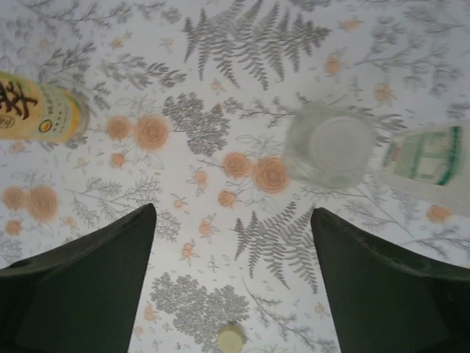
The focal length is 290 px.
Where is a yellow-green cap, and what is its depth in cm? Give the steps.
Position in the image: (231, 338)
Edges: (217, 337), (245, 337)
Apparent size = 245 − 217 = 28 px
Physical size ≈ 3.2 cm
Distance = focal length × physical size ÷ apparent size = 290 × 3.2 ÷ 28 = 33.1 cm
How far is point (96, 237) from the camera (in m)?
0.099
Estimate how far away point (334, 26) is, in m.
0.297
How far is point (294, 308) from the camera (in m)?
0.325
